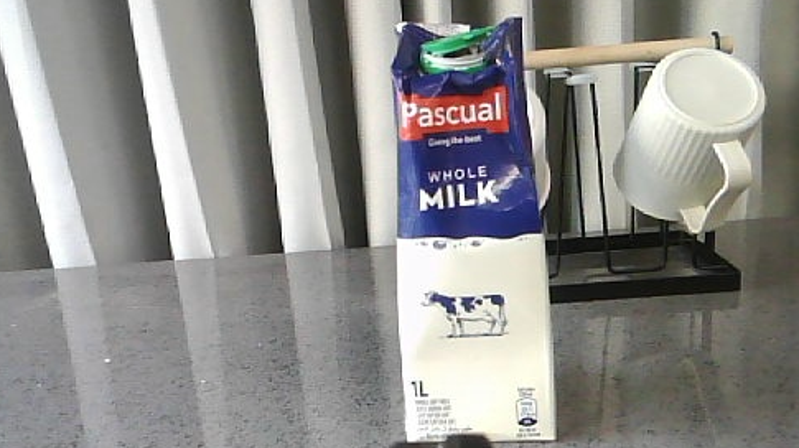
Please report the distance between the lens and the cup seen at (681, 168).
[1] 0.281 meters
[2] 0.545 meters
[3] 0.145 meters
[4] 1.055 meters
[2] 0.545 meters
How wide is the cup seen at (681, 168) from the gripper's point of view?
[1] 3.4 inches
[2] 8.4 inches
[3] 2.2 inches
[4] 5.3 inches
[1] 3.4 inches
